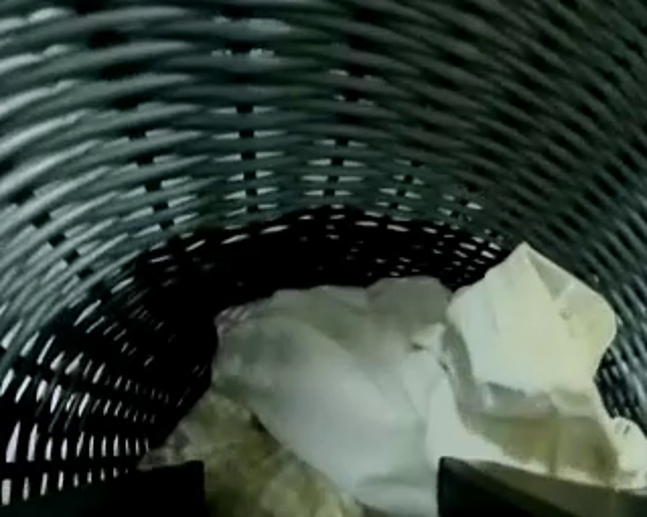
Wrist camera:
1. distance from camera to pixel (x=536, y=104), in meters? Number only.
0.115
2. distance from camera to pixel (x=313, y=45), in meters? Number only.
0.089
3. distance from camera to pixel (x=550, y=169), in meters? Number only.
0.139
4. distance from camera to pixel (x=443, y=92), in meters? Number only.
0.116
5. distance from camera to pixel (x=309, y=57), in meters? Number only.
0.092
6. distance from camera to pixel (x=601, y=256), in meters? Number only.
0.152
